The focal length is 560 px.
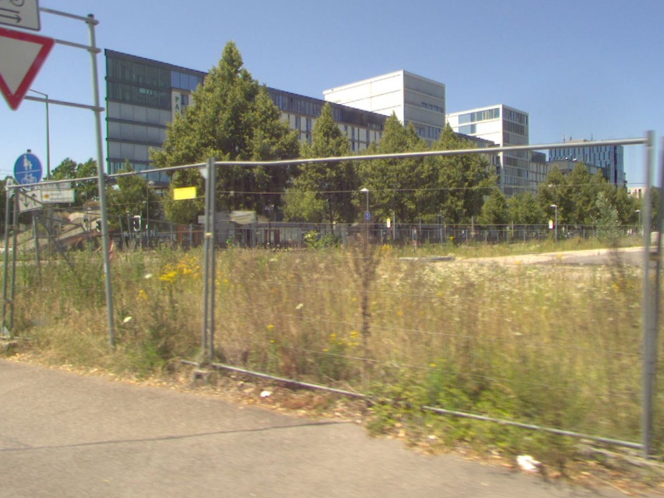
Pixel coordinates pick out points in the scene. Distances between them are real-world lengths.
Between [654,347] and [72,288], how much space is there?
21.4ft

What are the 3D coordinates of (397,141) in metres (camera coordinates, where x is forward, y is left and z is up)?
(53.54, -6.30, 9.91)

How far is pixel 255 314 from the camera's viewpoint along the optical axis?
5.06 meters

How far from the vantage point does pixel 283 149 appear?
37089 millimetres

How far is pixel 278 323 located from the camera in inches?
187

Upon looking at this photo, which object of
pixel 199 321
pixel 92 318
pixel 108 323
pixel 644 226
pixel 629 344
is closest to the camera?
pixel 644 226

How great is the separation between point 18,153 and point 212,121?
89.3 ft

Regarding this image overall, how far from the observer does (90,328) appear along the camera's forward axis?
21.6 ft

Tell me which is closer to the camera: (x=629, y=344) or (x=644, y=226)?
(x=644, y=226)

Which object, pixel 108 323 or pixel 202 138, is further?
pixel 202 138

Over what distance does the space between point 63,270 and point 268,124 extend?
98.7 ft

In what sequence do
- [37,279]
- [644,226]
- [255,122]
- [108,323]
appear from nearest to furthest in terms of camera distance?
[644,226]
[108,323]
[37,279]
[255,122]

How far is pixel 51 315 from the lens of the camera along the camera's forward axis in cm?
716

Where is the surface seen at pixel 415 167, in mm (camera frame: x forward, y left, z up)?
(51550, -7650, 7201)

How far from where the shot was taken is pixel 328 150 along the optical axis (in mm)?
46262

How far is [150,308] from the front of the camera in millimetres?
6202

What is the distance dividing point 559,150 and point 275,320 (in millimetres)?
2647

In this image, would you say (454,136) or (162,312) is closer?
(162,312)

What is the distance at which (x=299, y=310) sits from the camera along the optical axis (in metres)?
5.56

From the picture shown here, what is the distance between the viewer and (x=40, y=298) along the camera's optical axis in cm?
764

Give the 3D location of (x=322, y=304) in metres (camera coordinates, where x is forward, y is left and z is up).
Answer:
(6.06, 0.11, -0.58)

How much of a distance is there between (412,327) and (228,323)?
169 cm

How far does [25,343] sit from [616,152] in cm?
648
